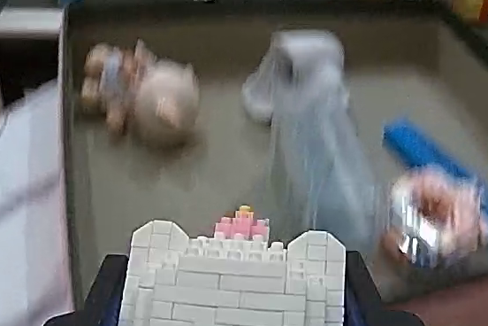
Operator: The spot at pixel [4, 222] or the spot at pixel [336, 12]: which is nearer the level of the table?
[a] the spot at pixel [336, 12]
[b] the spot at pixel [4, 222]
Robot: [b]
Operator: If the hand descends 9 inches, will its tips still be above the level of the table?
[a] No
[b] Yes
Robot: [a]
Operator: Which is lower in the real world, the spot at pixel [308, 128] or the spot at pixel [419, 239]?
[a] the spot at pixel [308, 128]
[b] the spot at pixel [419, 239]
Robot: [b]
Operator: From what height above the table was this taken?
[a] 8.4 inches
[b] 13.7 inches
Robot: [a]
